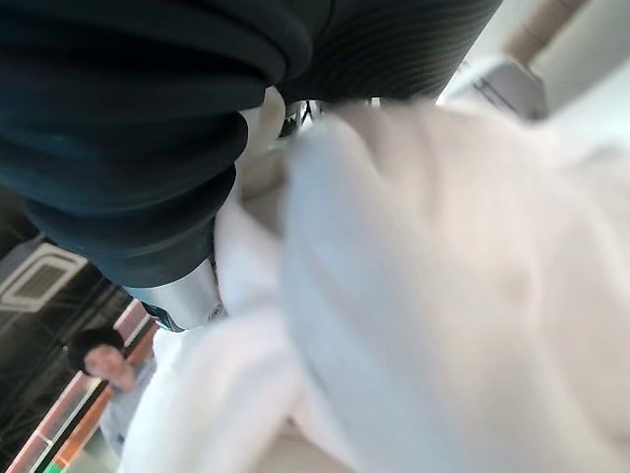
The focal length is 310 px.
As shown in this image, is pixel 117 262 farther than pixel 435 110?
No

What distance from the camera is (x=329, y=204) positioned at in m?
0.088

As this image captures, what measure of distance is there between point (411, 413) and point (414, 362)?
0.013 metres

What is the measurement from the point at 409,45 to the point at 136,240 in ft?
0.260

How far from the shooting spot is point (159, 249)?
0.220 ft

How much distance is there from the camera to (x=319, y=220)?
0.088 meters

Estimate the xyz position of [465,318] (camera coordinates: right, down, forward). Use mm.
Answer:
(43, 18, 82)

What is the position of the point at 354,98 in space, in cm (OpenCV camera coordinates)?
(2.0, -5.6, 11.5)

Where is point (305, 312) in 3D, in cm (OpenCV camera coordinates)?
(0.1, 1.7, 8.4)

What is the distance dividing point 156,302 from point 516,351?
93mm

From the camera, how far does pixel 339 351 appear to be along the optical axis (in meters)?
0.084

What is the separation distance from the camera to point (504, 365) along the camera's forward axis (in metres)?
0.077

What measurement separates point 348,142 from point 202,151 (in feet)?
0.162

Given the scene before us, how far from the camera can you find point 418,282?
0.085m

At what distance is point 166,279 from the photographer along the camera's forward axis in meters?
0.074

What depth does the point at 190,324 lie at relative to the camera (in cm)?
8.7

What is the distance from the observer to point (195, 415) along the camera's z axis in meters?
0.077

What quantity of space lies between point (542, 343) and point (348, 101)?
0.097 metres

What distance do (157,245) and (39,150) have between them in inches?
1.01
